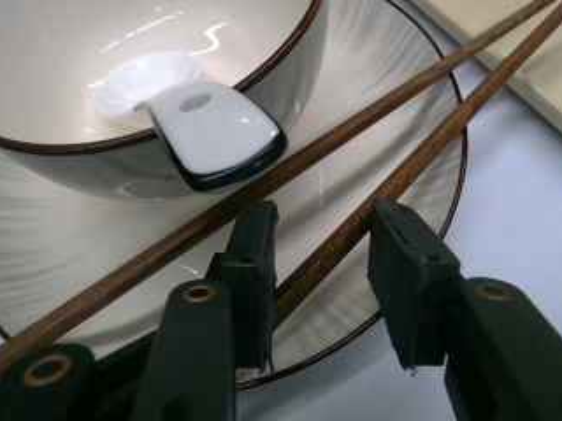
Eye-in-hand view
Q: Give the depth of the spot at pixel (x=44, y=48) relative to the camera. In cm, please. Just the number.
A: 13.3
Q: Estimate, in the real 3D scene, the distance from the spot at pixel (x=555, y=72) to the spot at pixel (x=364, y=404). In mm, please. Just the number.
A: 156
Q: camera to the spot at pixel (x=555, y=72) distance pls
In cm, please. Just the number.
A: 16.0
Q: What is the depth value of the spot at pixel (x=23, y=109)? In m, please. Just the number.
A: 0.120
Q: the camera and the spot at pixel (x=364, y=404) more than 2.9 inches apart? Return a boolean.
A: true
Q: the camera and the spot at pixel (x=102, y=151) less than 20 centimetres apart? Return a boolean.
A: true
